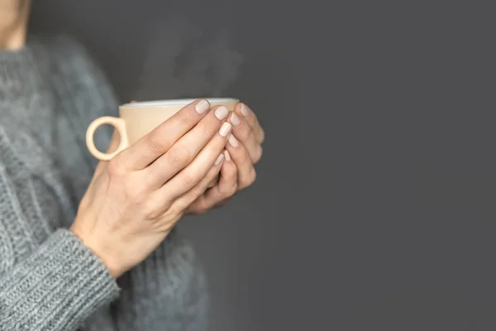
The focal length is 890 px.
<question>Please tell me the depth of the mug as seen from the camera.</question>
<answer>0.727 m</answer>
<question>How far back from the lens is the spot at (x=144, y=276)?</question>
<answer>0.943 m</answer>
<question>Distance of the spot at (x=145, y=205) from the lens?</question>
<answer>0.728 m</answer>
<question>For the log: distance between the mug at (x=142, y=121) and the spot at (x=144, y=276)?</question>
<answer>0.266 m</answer>
